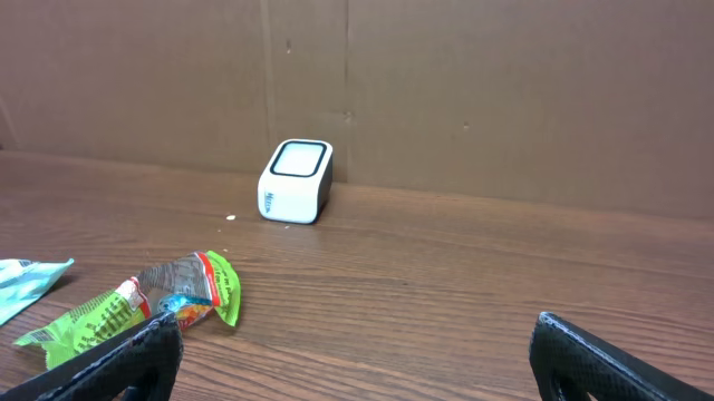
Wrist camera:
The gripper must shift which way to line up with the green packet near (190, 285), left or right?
left
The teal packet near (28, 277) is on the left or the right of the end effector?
left
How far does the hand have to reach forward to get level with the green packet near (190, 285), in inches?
7.8 in
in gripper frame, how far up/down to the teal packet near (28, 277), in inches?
6.1 in down
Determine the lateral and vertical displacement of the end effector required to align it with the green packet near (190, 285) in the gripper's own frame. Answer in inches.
6.0 in left, 5.5 in down
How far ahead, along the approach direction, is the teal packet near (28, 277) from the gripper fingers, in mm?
227 mm
